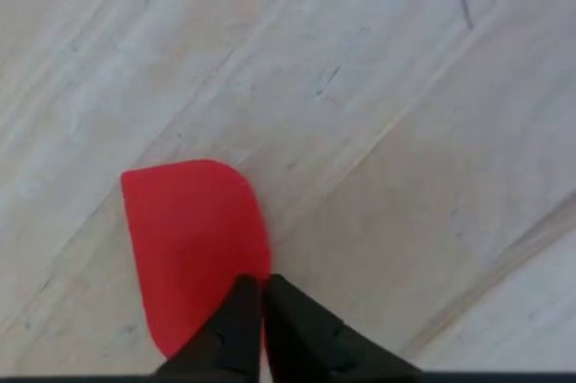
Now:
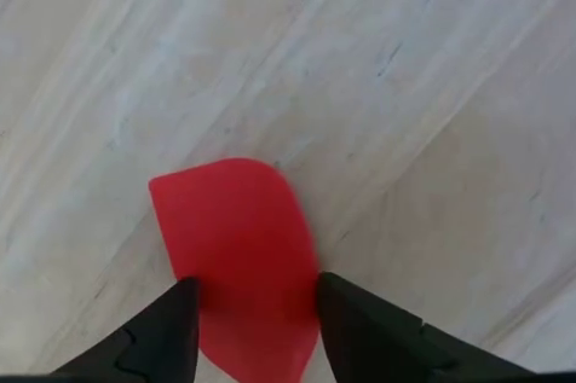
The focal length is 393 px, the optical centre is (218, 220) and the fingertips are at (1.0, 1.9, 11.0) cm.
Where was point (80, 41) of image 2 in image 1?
[44, 40]
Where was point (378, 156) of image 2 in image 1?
[318, 167]
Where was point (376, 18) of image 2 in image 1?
[319, 42]
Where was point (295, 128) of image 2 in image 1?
[243, 136]
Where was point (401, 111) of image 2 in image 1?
[339, 127]
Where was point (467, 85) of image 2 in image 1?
[398, 109]
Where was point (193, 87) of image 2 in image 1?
[147, 92]
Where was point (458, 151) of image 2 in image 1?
[389, 168]
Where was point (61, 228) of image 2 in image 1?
[12, 219]
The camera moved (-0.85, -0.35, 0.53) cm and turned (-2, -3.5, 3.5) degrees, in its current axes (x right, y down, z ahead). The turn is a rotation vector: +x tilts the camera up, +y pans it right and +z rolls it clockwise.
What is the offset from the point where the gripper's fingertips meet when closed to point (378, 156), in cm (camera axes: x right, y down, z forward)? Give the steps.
Match in image 1: (318, 167)
Lens distortion: small
Without the rotation = (318, 167) rotated by (2, 3.5, -3.5) degrees = (341, 145)
Parallax in x = 341 - 378 = -37 px
Pixels from centre = 341 - 218 = 123 px
Depth = (focal length × move right - pixels from centre × move ahead) / parallax = (393 × (-0.85) - 123 × 0.53) / (-37) = (-334.05 - 65.19) / (-37) = -399.24 / (-37) = 10.8 cm
Right of the camera = (x - centre x) × depth / focal length = (378 - 218) × 10.8 / 393 = 4.4 cm
Down from the camera = (y - centre y) × depth / focal length = (156 - 220) × 10.8 / 393 = -1.8 cm
Offset = (right, down, depth) - fingertips = (4.4, -1.8, 10.8) - (1.0, 1.9, 11.0) = (3.4, -3.7, -0.2) cm
Between the fingers? no
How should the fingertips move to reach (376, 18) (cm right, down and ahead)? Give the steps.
Match in image 1: (319, 42)
Lens distortion: small
Without the rotation = (319, 42) rotated by (2, 3.5, -3.5) degrees = (335, 15)
Parallax in x = 335 - 376 = -41 px
Pixels from centre = 335 - 218 = 117 px
Depth = (focal length × move right - pixels from centre × move ahead) / parallax = (393 × (-0.85) - 117 × 0.53) / (-41) = (-334.05 - 62.01) / (-41) = -396.06 / (-41) = 9.7 cm
Right of the camera = (x - centre x) × depth / focal length = (376 - 218) × 9.7 / 393 = 3.9 cm
Down from the camera = (y - centre y) × depth / focal length = (18 - 220) × 9.7 / 393 = -5.0 cm
Offset = (right, down, depth) - fingertips = (3.9, -5.0, 9.7) - (1.0, 1.9, 11.0) = (2.9, -6.9, -1.3) cm
Between the fingers? no
